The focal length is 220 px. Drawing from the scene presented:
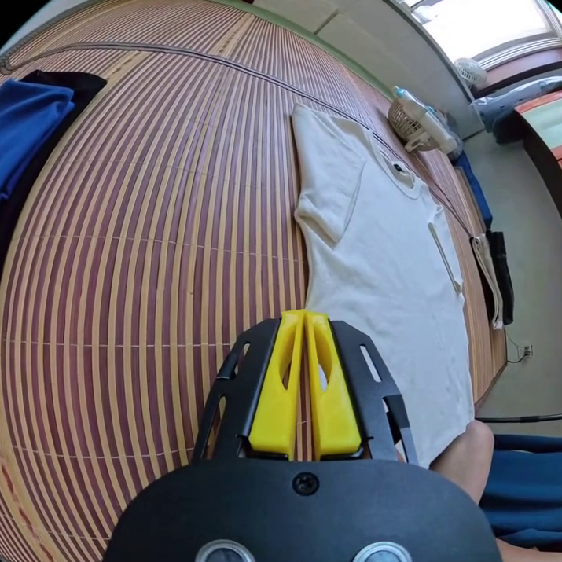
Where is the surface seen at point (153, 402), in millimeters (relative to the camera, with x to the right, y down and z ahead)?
(-112, 99, 155)

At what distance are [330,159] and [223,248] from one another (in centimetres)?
26.4

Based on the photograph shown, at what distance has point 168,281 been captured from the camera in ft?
0.637

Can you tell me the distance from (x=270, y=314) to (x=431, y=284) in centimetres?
46.0

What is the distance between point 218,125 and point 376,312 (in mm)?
368

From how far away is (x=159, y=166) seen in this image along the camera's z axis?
221mm

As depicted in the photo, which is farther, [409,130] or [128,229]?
[409,130]

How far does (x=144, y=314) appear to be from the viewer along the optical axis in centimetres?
17.5

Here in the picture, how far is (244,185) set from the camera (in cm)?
27.2

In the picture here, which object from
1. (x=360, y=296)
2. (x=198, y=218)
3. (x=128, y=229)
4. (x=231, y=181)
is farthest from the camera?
(x=360, y=296)

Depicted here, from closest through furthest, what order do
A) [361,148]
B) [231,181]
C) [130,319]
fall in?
[130,319]
[231,181]
[361,148]

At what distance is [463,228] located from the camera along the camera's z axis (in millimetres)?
952

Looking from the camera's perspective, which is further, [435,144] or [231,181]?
[435,144]

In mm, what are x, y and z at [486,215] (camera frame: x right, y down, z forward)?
(1701, -632, 1338)

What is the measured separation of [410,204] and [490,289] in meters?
0.861

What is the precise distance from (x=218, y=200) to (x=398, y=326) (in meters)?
0.339

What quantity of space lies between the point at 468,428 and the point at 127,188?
108.6 centimetres

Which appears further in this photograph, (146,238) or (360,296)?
(360,296)

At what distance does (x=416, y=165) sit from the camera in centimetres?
79.3

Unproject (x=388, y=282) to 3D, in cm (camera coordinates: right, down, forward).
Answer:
(18.6, -0.1, 35.8)

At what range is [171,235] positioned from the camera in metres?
0.209

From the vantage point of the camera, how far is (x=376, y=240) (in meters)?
0.369

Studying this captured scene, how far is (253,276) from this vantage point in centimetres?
24.1
